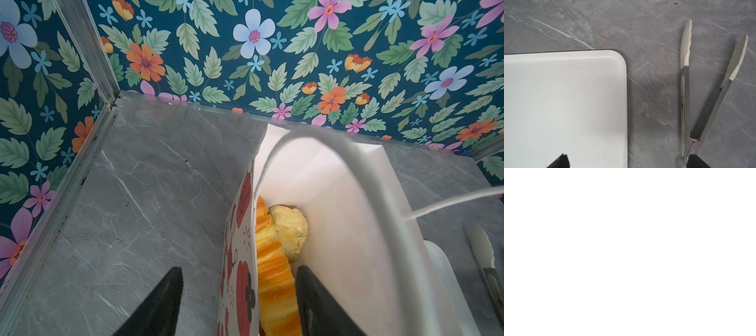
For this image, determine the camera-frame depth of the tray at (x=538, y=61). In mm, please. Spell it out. two hundred forty-nine millimetres
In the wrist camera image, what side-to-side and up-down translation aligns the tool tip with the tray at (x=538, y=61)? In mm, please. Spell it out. one hundred seventy-six millimetres left, twenty-six millimetres up
